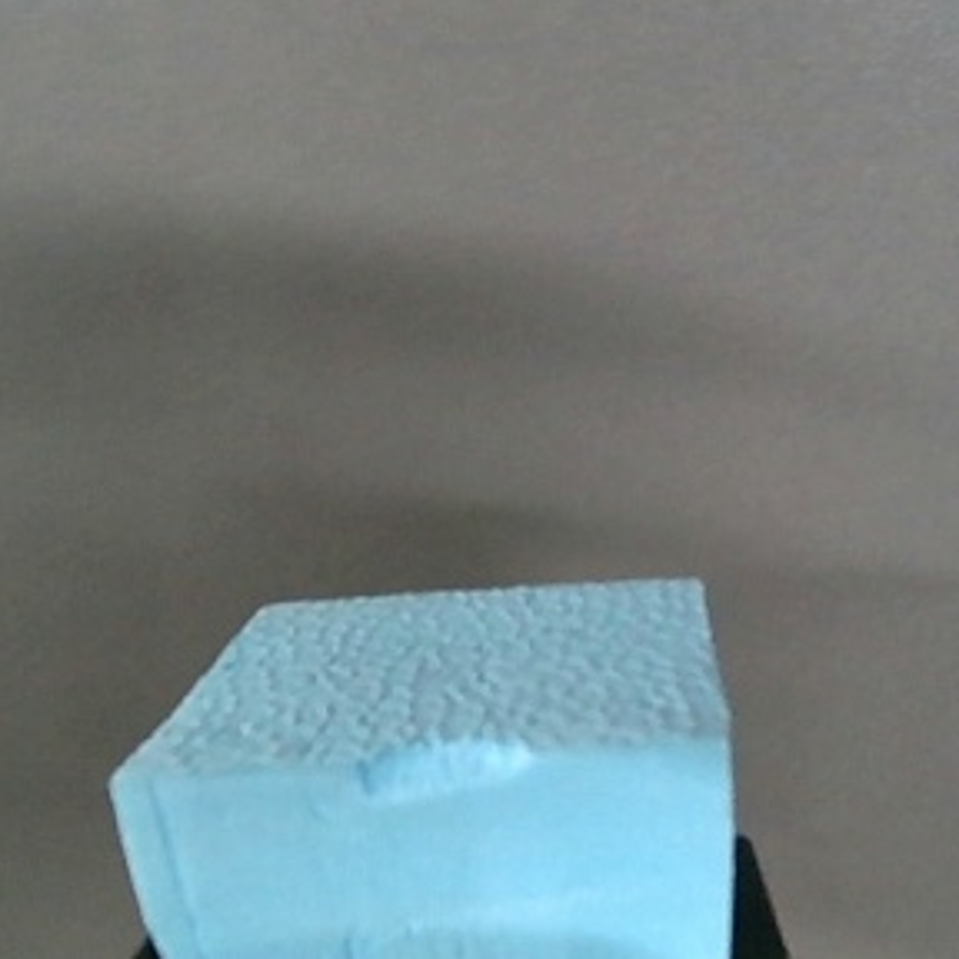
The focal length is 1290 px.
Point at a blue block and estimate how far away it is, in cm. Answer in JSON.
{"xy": [431, 827], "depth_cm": 11.3}
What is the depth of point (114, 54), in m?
0.214
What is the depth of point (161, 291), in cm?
22.4
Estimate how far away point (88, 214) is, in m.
0.221
